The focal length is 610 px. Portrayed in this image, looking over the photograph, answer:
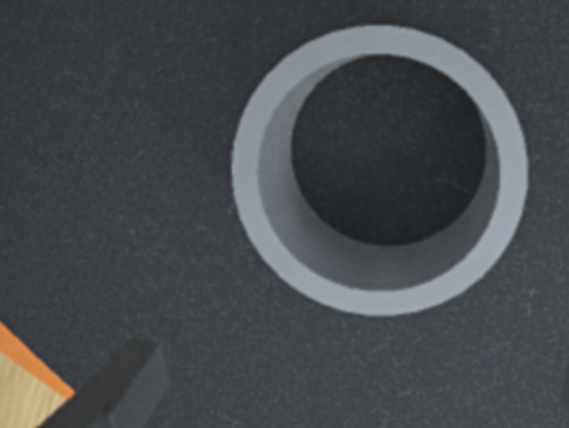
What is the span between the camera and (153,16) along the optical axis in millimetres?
238

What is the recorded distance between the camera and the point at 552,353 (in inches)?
9.28

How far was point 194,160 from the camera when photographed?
0.249 metres

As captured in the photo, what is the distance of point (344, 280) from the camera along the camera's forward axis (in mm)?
202

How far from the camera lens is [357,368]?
10.15 inches

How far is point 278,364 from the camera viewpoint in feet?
0.872

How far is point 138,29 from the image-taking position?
241mm

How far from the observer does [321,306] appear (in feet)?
0.832
